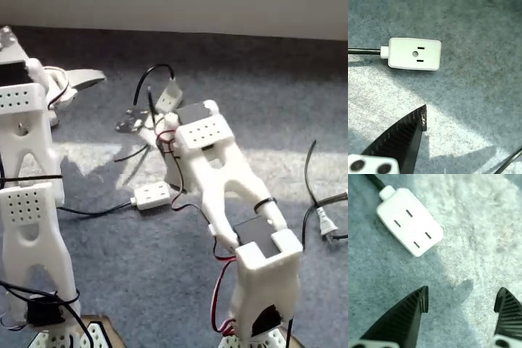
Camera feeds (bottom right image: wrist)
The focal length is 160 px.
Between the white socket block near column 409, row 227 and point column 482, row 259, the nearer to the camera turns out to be the white socket block near column 409, row 227.
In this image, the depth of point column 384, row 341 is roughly 7.8 centimetres.
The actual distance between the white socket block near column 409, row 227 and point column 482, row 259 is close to 7.6 centimetres.
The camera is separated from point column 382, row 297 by 18.1 centimetres.
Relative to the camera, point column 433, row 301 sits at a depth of 17.9 centimetres.
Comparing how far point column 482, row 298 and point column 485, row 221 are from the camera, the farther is point column 482, row 298.
